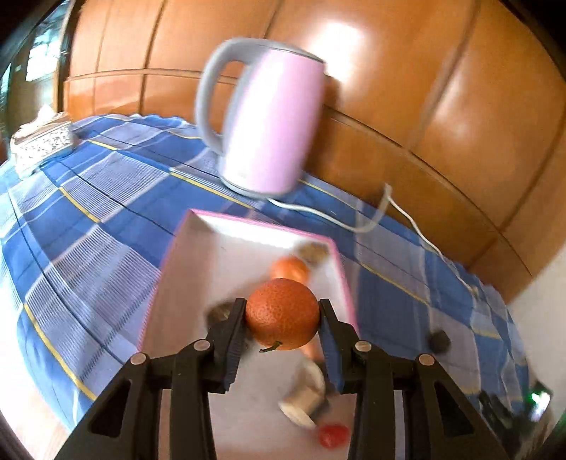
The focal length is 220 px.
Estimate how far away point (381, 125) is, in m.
0.375
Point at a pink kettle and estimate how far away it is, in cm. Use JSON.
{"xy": [262, 146], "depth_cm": 28.6}
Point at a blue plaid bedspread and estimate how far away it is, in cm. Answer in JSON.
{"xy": [101, 235], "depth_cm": 20.5}
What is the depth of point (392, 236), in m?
0.416
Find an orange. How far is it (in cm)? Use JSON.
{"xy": [282, 310], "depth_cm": 9.4}
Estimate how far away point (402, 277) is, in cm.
33.8
